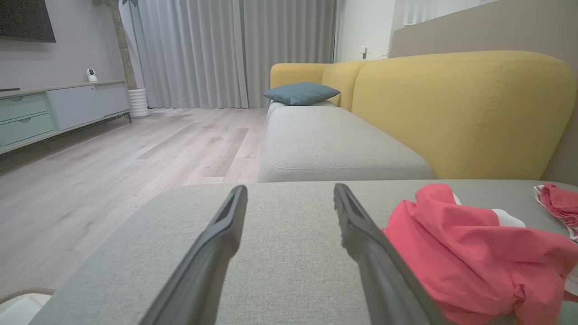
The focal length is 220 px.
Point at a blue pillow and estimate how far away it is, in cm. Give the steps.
Location: (300, 92)
Endpoints: (263, 94), (340, 93)
Size in pixels = sqrt((340 - 263)^2 + (94 - 93)^2) = 77 px
Actual size: about 66.0 cm
Distance = focal length * actual size / size in pixels = 220 * 66.0 / 77 = 188.6 cm
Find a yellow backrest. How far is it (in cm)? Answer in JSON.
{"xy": [460, 109], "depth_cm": 63.8}
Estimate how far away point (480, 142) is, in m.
0.606
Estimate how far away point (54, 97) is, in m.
1.679
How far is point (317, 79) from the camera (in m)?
2.763
